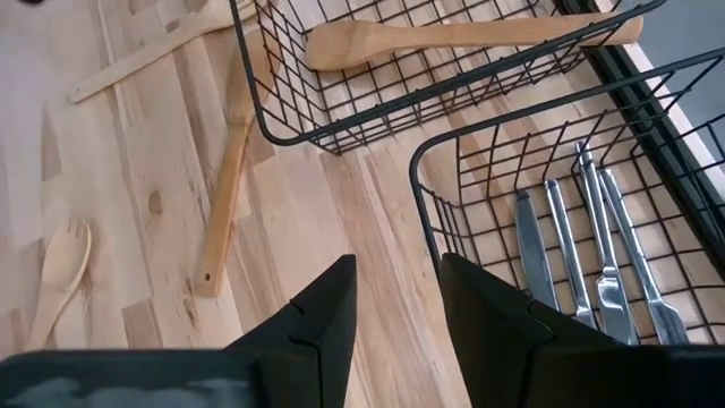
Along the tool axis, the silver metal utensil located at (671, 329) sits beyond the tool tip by 13.2 centimeters.
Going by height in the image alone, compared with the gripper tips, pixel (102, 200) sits higher.
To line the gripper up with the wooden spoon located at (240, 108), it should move 15.6 centimeters left and 1.2 centimeters up.
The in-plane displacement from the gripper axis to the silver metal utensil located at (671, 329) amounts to 22.3 centimeters right and 13.4 centimeters down.
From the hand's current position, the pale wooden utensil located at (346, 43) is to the left.
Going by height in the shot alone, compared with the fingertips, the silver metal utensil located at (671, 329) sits lower.
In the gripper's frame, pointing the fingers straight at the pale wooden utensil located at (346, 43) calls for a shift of 3.5 centimeters left and 7.8 centimeters up.
